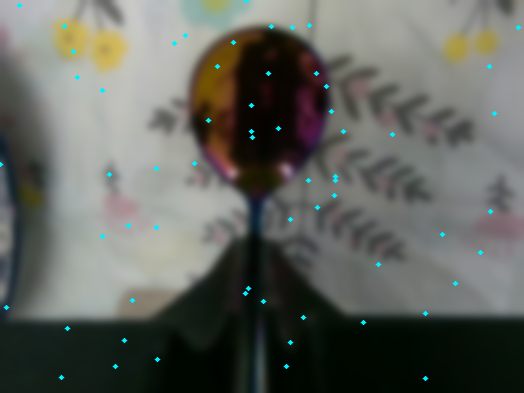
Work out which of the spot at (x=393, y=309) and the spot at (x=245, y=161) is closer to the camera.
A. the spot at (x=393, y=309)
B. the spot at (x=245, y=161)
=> B
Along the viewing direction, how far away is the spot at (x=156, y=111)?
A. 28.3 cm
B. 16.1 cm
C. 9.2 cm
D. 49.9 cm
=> B
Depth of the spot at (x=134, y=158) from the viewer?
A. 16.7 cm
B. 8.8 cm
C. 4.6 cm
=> A
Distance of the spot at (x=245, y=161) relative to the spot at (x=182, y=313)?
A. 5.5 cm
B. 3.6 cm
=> A
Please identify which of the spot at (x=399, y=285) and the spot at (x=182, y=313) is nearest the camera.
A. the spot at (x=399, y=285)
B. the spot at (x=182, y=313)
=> B
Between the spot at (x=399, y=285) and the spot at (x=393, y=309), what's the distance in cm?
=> 1.0 cm.
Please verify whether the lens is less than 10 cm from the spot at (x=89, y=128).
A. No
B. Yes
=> A
